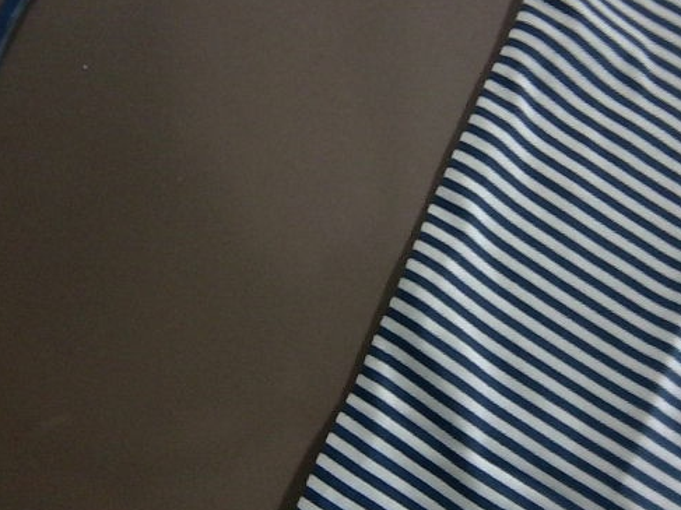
What's the distance to pixel (634, 207) from the camera position? No need to be exact. Tell me briefly.
Along the camera's viewing axis, pixel (634, 207) is 8 inches out.
Estimate depth: pixel (186, 357). No need to be exact. Tell me briefly.
Pixel (186, 357) sits 8 inches from the camera.
In this picture, how far from the camera is pixel (628, 350)? No need to be exact. Tell me briefly.
The camera is separated from pixel (628, 350) by 8 inches.
Guess how far pixel (241, 246) is from the lens. No need to be exact. Tell me briefly.
In camera coordinates, pixel (241, 246) has a depth of 8 inches.
Where along the depth axis is pixel (423, 270), counting from the camera? No need to be exact. Tell me briefly.
Looking through the camera, pixel (423, 270) is about 8 inches away.
What's the camera depth reading for pixel (636, 3)? No need to be exact. Tell me briefly.
In camera coordinates, pixel (636, 3) has a depth of 8 inches.
What is the depth value of pixel (581, 144)? No need to be exact. Tell me briefly.
Pixel (581, 144) lies at roughly 8 inches from the camera.
Report the point-to-point distance between pixel (628, 350) and pixel (636, 3). No need to be exact. Tell me briefly.
Measured in 3D, the distance from pixel (628, 350) to pixel (636, 3) is 4 inches.
